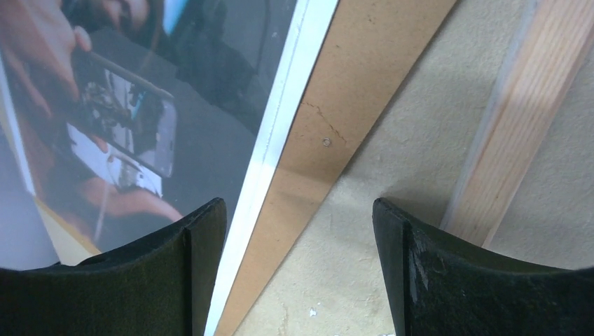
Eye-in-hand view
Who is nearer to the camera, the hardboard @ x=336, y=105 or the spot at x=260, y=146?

the hardboard @ x=336, y=105

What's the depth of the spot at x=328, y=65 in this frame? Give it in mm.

132 mm

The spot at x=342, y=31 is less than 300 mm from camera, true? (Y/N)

Y

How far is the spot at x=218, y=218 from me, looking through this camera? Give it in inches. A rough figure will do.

5 in

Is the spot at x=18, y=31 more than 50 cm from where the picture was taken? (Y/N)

N

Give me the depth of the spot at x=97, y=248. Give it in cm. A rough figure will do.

36 cm

